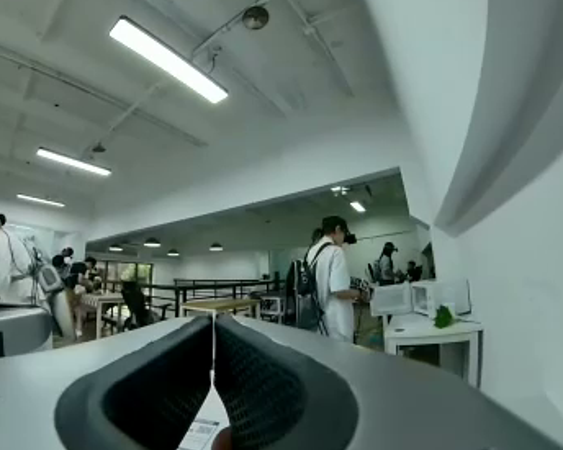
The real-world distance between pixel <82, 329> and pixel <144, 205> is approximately 9.3 feet.
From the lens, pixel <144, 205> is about 14.7 feet away.
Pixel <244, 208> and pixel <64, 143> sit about 12.4 feet from each other.
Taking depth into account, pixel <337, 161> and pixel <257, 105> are 4.2 feet apart.
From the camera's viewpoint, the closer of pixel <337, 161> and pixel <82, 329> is pixel <337, 161>.
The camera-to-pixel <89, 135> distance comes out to 10.8 feet.
